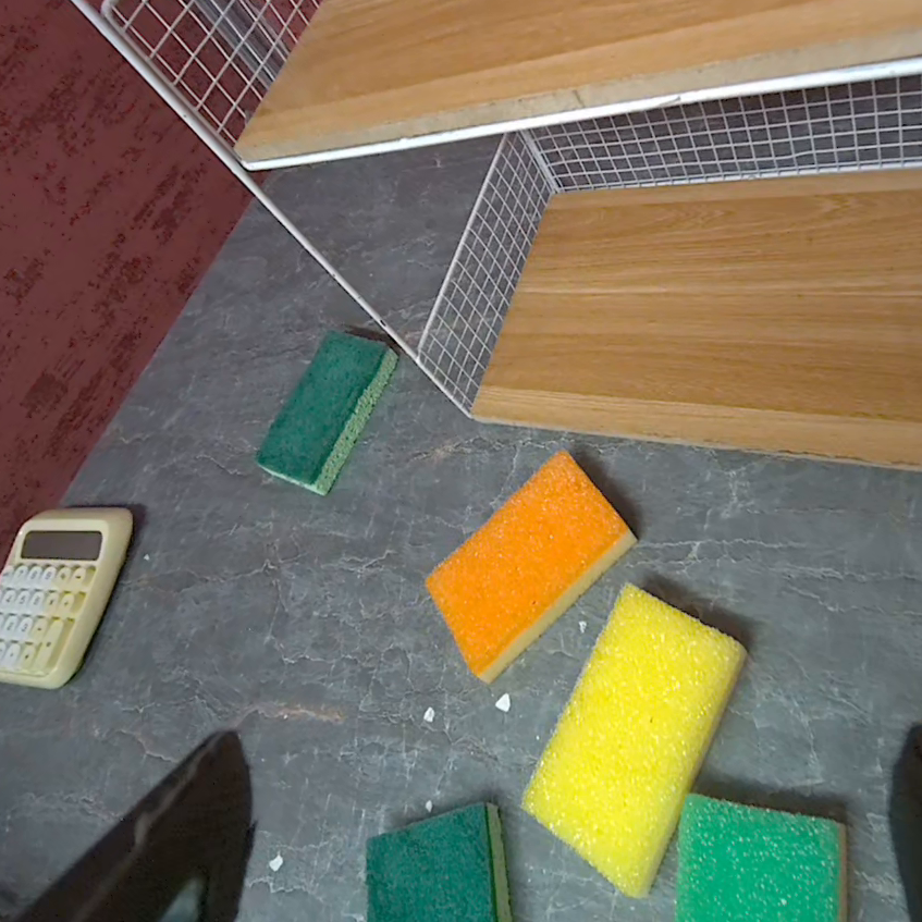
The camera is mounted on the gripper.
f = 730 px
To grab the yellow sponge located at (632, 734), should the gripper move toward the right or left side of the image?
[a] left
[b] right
b
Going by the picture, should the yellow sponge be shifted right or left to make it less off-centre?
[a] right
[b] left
b
